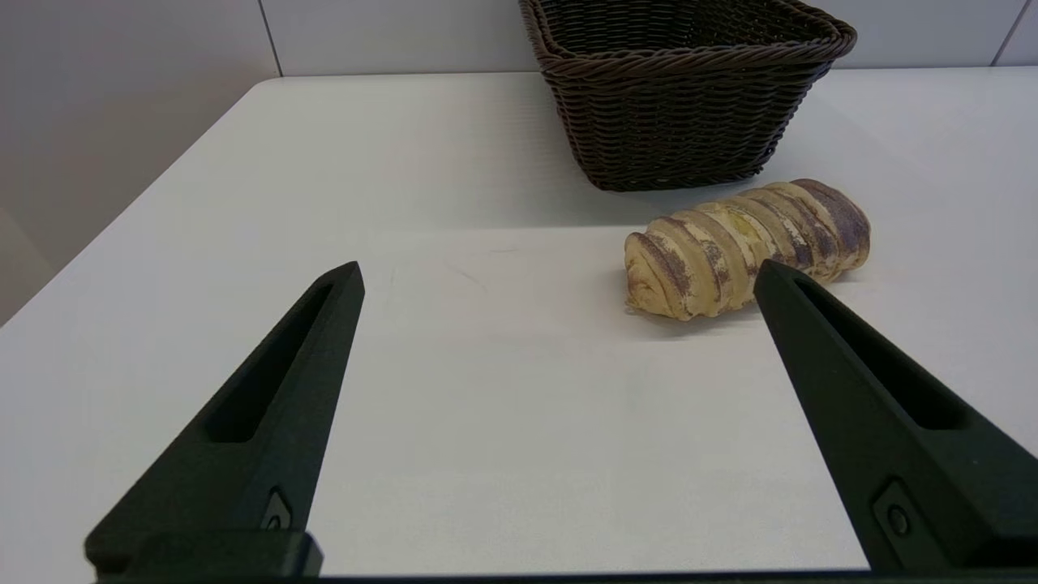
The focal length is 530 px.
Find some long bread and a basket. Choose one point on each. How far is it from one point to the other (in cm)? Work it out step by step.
Long bread: pixel (746, 245), depth ≈ 27.6 cm
Basket: pixel (684, 106), depth ≈ 32.8 cm
Difference in the image plane ≈ 9.4 cm
Depth difference = 32.8 − 27.6 = 5.2 cm
Straight-line distance = √(difference in the image plane² + depth difference²) = √(9.4² + 5.2²) = 10.7 cm
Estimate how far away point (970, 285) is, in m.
0.307
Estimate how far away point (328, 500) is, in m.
0.211
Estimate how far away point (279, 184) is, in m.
0.405
